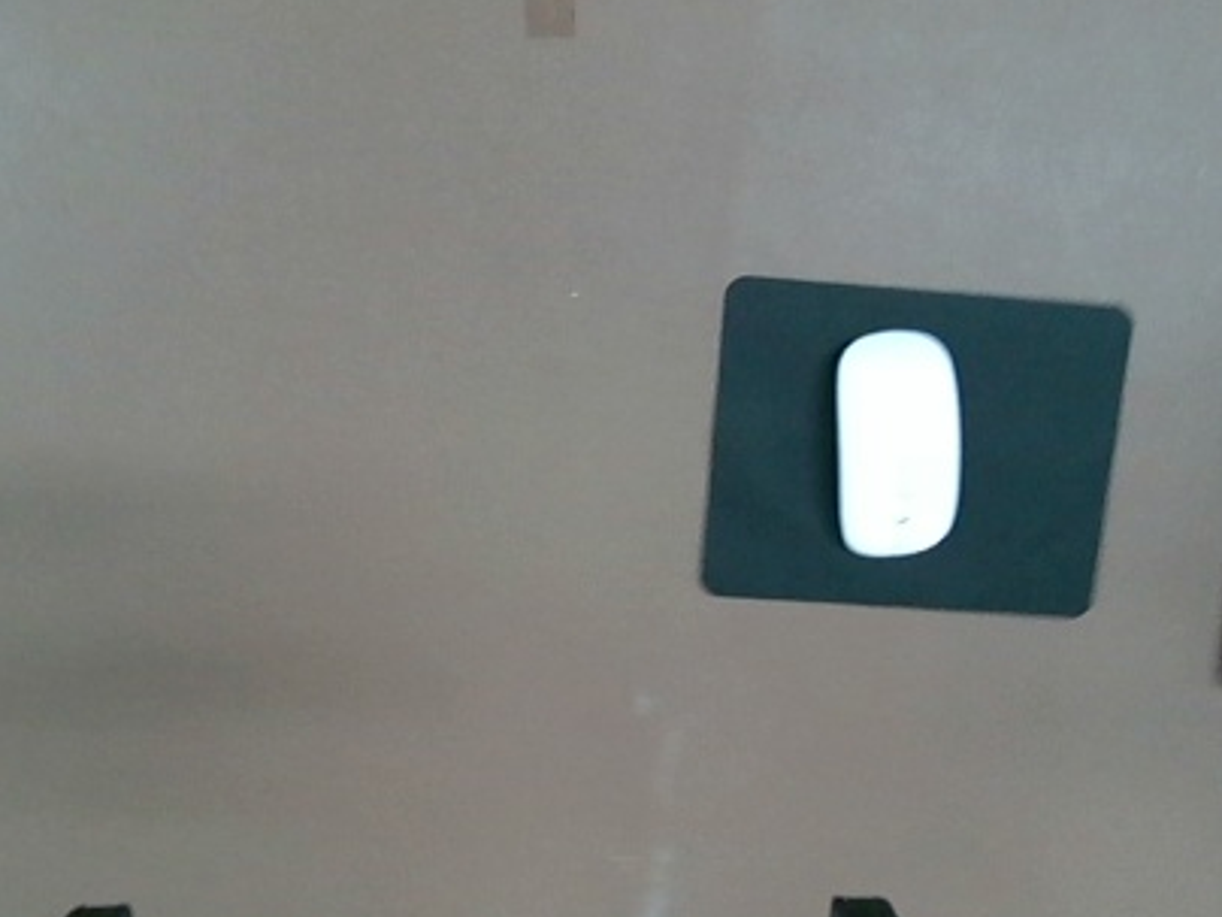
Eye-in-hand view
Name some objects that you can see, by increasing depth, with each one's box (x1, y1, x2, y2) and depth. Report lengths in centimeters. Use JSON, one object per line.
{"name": "white computer mouse", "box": [835, 330, 962, 557], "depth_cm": 57.5}
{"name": "black mouse pad", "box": [702, 278, 1131, 617], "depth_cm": 58.6}

